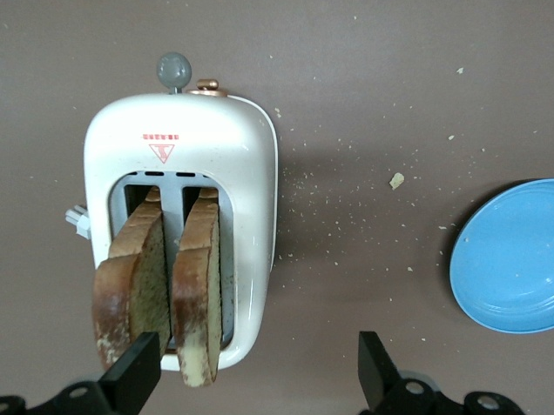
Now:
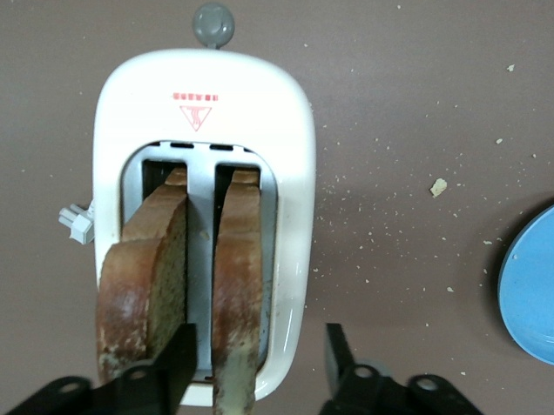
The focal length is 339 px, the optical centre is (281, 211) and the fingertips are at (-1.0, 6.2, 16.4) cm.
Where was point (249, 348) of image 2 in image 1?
[200, 334]
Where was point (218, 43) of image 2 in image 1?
[178, 86]
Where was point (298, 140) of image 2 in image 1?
[246, 166]
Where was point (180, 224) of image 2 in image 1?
[157, 236]
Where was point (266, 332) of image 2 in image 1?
[232, 315]
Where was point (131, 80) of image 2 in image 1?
[109, 124]
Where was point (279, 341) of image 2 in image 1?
[242, 322]
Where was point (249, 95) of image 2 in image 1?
[203, 133]
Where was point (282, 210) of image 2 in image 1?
[237, 222]
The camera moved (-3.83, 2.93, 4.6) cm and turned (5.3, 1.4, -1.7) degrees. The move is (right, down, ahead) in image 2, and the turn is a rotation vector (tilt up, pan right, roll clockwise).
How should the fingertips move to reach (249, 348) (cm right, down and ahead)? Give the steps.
Match in image 1: (200, 334)
Lens distortion: small
Corrected for the turn = (200, 334) rotated by (-5.3, -1.4, 1.7) degrees = (184, 369)
Disparity in x = 184 − 249 = -65 px
Pixels from centre = 184 − 281 = -97 px
Depth = (focal length × move right − pixels from centre × move ahead) / disparity = (339 × (-3.83) − (-97) × 4.6) / (-65) = (-1298.37 − (-446.2)) / (-65) = -852.17 / (-65) = 13.1 cm
Right of the camera = (x − centre x) × depth / focal length = (249 − 281) × 13.1 / 339 = -1.2 cm
Down from the camera = (y − centre y) × depth / focal length = (348 − 211) × 13.1 / 339 = 5.3 cm
Offset = (right, down, depth) − fingertips = (-1.2, 5.3, 13.1) − (-1.0, 6.2, 16.4) = (-0.2, -0.9, -3.3) cm
If I closed now, would that point be between the fingertips? maybe
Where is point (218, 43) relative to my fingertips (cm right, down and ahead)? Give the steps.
Match in image 1: (178, 86)
Lens distortion: small
Corrected for the turn = (178, 86) rotated by (-5.3, -1.4, 1.7) degrees = (175, 117)
Disparity in y = 117 − 43 = 74 px
Pixels from centre = 117 − 211 = -94 px
Depth = (focal length × move down − pixels from centre × move ahead) / disparity = (339 × 2.93 − (-94) × 4.6) / 74 = (993.27 − (-432.4)) / 74 = 1425.67 / 74 = 19.3 cm
Right of the camera = (x − centre x) × depth / focal length = (218 − 281) × 19.3 / 339 = -3.6 cm
Down from the camera = (y − centre y) × depth / focal length = (43 − 211) × 19.3 / 339 = -9.6 cm
Offset = (right, down, depth) − fingertips = (-3.6, -9.6, 19.3) − (-1.0, 6.2, 16.4) = (-2.6, -15.8, 2.9) cm
If I closed now, would that point be between the fingertips? no
